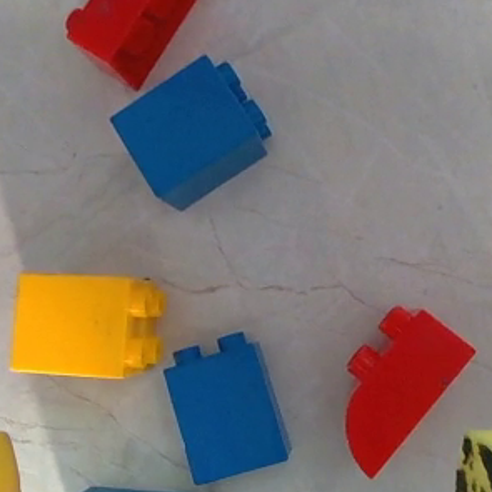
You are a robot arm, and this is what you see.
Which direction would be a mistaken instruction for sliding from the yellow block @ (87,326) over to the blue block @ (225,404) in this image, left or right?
Left.
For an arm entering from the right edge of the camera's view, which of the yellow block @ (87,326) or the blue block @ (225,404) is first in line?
The blue block.
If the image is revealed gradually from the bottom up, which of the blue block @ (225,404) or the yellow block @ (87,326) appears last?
The yellow block.
